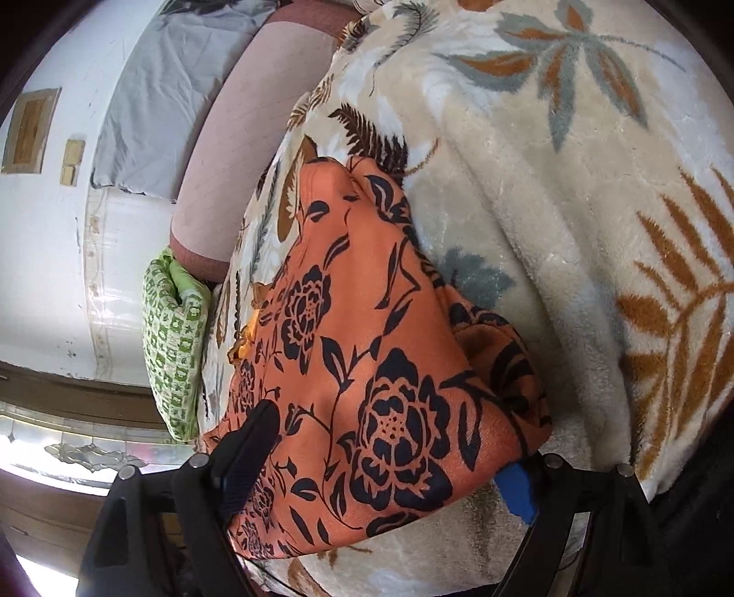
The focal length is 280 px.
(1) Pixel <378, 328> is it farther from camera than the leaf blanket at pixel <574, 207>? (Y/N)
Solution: Y.
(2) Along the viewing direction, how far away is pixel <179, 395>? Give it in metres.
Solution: About 0.660 m.
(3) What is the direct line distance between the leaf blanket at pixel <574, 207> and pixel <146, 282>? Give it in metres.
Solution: About 0.998 m.
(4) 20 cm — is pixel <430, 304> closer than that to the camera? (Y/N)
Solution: Y.
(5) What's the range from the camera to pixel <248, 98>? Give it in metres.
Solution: About 0.431 m.
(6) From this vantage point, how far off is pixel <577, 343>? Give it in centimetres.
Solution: About 8.0 cm.
